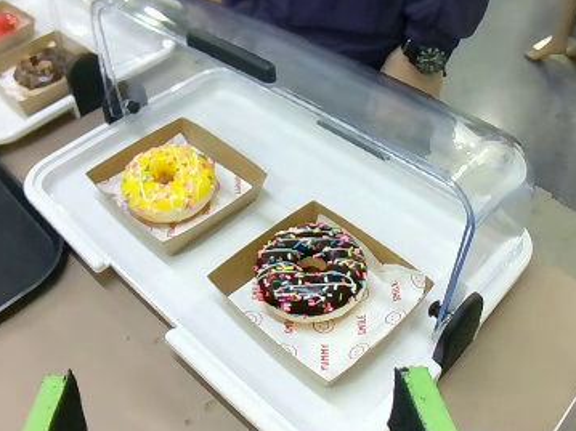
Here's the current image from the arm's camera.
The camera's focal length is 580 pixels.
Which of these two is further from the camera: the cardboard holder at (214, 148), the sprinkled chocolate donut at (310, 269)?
cardboard holder
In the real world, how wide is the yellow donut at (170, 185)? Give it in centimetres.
9.2
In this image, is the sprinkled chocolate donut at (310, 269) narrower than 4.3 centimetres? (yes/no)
no
